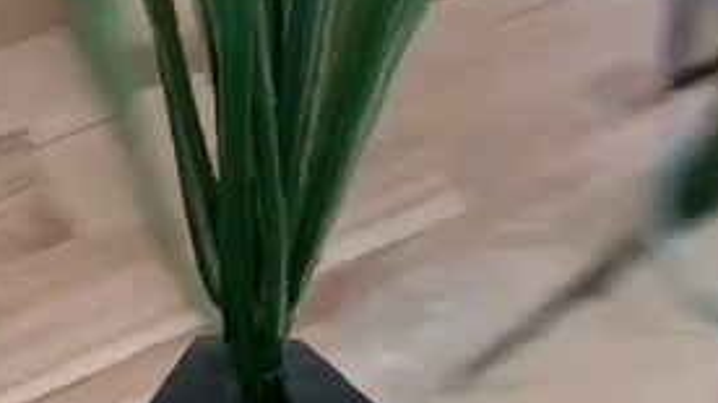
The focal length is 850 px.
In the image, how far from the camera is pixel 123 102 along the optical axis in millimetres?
300

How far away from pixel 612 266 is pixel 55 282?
234 millimetres

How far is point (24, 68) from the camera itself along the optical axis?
28.7cm

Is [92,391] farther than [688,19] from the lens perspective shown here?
No

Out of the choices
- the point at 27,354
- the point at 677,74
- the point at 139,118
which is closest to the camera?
the point at 27,354

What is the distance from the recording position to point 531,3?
16.19 inches

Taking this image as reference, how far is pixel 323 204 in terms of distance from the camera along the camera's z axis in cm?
9.3

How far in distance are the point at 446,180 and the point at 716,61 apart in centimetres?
17.7

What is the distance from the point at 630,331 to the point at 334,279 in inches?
5.28

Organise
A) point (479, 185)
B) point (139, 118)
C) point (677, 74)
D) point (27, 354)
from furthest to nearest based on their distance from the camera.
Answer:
point (677, 74)
point (479, 185)
point (139, 118)
point (27, 354)

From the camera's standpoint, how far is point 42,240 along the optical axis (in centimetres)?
27.0

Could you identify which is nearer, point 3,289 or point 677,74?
point 3,289

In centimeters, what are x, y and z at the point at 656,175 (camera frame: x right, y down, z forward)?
(12.8, -1.1, 41.0)

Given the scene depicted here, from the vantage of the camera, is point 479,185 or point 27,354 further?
point 479,185

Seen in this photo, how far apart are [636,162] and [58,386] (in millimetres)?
273

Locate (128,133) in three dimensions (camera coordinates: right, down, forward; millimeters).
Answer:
(-84, -25, 298)

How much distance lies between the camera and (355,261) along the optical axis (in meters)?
0.324

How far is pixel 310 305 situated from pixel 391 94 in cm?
9.9

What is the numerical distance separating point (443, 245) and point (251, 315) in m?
0.254

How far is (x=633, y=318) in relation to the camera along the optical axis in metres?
0.378

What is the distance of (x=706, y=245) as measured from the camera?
0.410m

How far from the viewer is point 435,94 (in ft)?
1.206

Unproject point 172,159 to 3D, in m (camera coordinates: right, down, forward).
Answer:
(-0.068, -0.015, 0.302)
